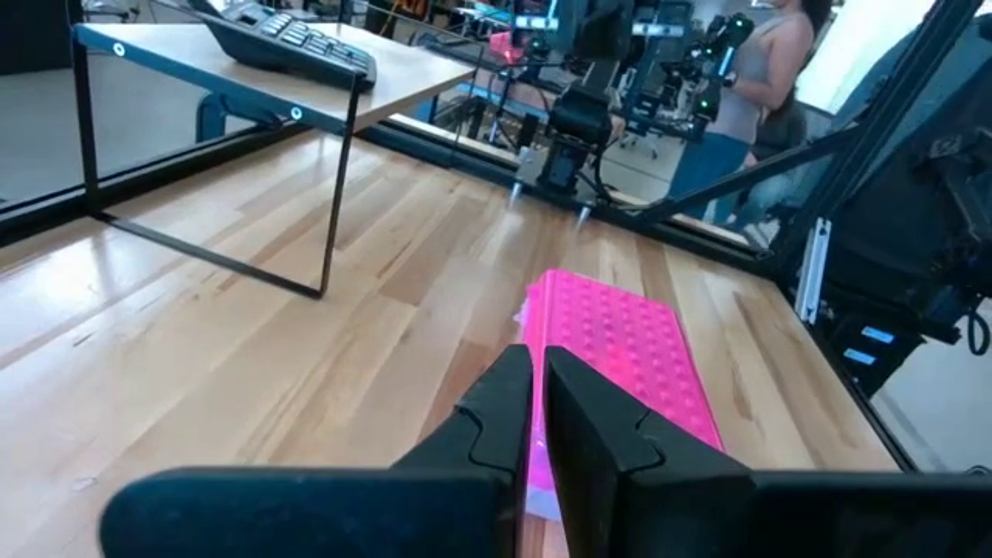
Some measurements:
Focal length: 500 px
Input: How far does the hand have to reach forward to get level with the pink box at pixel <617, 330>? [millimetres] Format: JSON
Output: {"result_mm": 244}
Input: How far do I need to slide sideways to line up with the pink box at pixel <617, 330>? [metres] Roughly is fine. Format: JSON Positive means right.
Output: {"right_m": 0.08}
